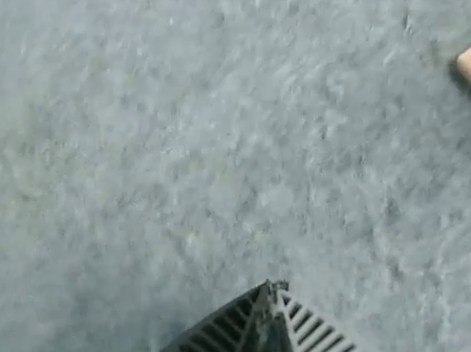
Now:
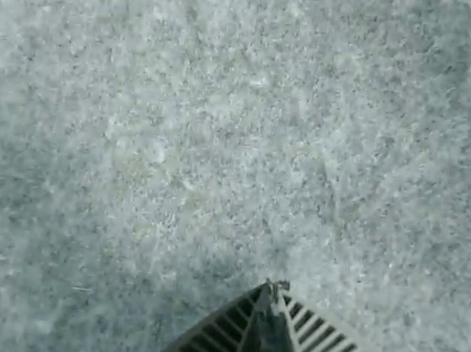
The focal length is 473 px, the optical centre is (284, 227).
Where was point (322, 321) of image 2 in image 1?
on the gripper
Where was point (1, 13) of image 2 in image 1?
[57, 287]
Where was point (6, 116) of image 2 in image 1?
out of view
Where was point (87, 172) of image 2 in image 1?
out of view
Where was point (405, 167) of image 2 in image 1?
[356, 311]
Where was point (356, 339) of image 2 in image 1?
on the gripper
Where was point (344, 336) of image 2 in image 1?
on the gripper
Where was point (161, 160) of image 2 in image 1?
out of view
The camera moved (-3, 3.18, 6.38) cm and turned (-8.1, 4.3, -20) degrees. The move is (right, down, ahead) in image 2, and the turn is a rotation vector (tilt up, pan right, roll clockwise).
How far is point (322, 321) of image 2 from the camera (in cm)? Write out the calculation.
Same point in image 1: it moves with the camera, so can't triangulate
Depth by eye ≈ 11.2 cm
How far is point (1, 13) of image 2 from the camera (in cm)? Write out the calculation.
Same point in image 1: (57, 287)
Lens distortion: small
Corrected for the turn = (57, 287) rotated by (8.1, -4.3, 20) degrees = (16, 131)
Disparity in y = 131 - 13 = 118 px
Pixels from centre = 131 - 227 = -96 px
Depth = (focal length × move down - pixels from centre × move ahead) / disparity = (473 × 3.18 - (-96) × 6.38) / 118 = (1504.14 - (-612.48)) / 118 = 2116.62 / 118 = 17.9 cm
